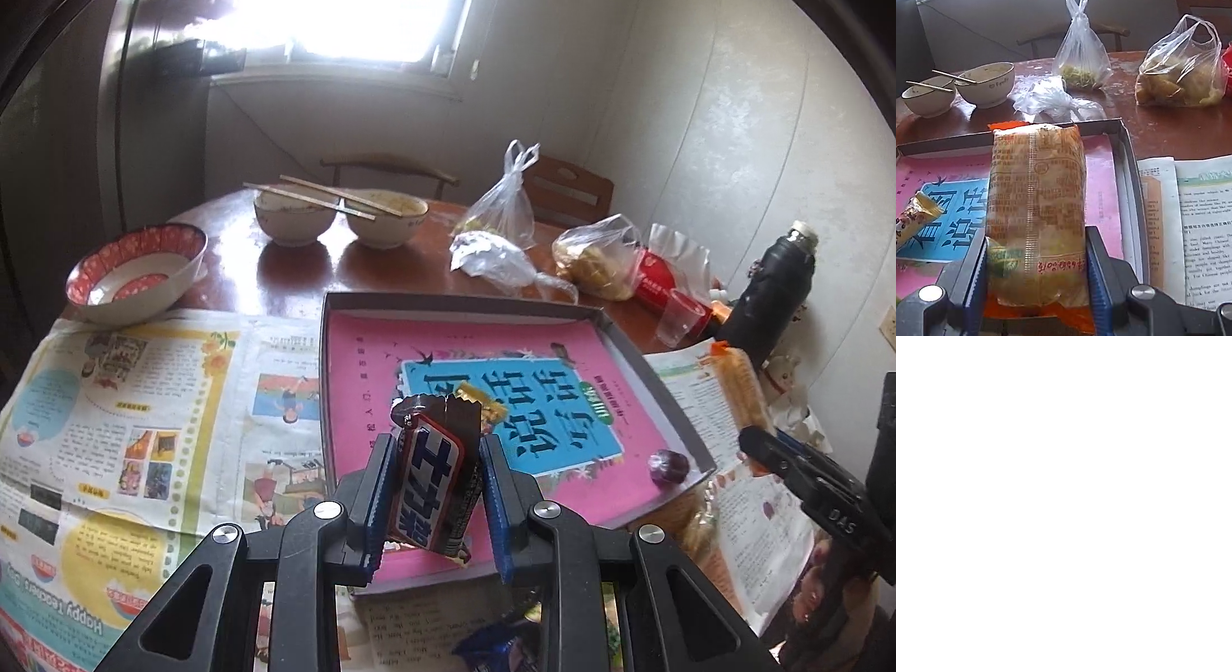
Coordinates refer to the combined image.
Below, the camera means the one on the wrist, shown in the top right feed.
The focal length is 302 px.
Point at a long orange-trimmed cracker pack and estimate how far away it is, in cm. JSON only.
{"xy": [1036, 206], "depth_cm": 11.5}
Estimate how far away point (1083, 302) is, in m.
0.100
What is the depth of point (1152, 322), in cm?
6.6
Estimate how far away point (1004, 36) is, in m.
1.322
